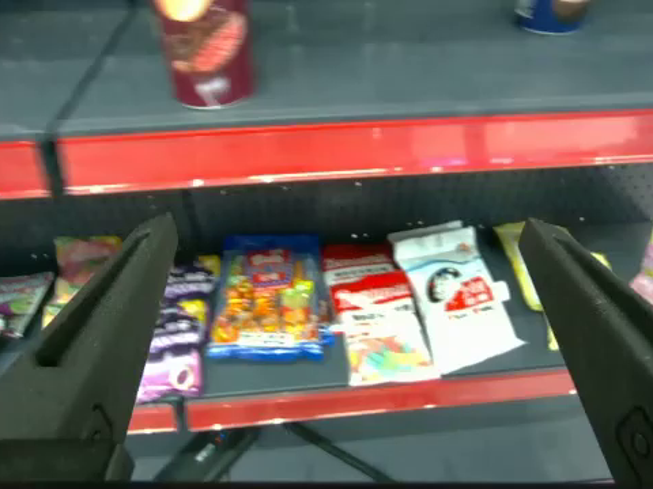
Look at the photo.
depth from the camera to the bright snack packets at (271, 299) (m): 0.681
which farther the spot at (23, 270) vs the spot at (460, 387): spot at (23, 270)
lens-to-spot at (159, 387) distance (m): 0.596
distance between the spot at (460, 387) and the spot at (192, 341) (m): 0.394
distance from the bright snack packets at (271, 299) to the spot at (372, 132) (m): 0.411
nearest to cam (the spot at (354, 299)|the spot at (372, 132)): spot at (372, 132)
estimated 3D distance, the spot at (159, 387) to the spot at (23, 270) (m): 0.403
